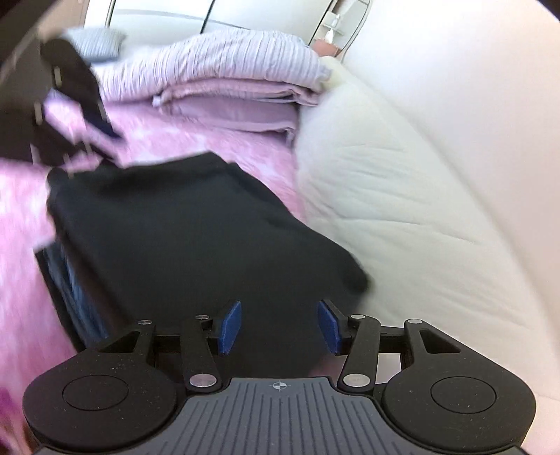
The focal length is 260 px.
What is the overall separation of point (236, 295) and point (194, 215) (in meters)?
0.095

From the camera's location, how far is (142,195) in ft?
0.786

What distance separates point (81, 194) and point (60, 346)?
0.190 metres

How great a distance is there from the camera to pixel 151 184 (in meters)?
0.253

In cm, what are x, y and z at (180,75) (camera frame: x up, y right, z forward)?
(43.4, -24.4, 57.0)

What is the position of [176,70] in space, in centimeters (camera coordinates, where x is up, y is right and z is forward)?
(44.4, -25.3, 55.6)

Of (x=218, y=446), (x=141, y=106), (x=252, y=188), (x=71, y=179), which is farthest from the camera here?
(x=141, y=106)

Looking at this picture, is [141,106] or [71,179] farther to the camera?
[141,106]

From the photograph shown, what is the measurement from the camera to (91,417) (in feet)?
0.116

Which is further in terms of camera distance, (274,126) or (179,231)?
(274,126)

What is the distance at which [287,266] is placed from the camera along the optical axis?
0.231 meters

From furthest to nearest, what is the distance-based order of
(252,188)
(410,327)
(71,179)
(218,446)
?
(252,188) → (71,179) → (410,327) → (218,446)

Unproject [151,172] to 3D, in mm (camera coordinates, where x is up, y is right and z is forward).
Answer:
(72, -132, 260)

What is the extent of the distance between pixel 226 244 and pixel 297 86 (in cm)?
60.9

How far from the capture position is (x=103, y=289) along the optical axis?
0.165m

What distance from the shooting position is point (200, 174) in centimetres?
29.7

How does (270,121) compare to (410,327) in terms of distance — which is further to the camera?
(270,121)

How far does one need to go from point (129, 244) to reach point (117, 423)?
0.179 metres

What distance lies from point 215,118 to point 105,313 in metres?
0.659

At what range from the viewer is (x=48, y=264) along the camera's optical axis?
23.6 cm

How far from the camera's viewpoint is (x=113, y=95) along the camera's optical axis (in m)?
0.592

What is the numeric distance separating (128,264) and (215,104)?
0.640 m

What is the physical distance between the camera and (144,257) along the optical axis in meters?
0.189
